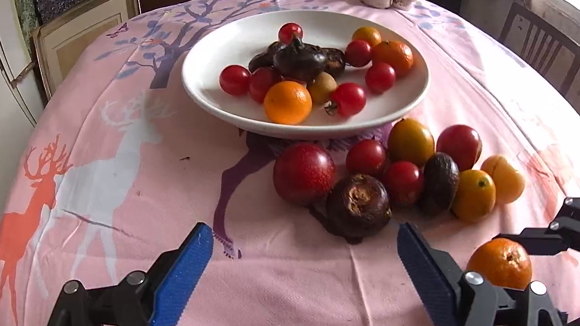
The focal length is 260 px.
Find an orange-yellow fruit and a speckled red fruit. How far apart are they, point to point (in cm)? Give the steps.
Orange-yellow fruit: pixel (510, 181), depth ≈ 14.7 cm
Speckled red fruit: pixel (304, 170), depth ≈ 15.0 cm
Gap across the image ≈ 15.6 cm
Depth gap = 15.0 - 14.7 = 0.3 cm
Distance = √(gap across the image² + depth gap²) = √(15.6² + 0.3²) = 15.6 cm
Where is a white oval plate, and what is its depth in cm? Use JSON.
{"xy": [235, 41], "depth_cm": 29.2}
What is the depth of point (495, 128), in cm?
22.8
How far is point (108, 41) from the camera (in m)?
0.39
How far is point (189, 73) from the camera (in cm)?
22.0
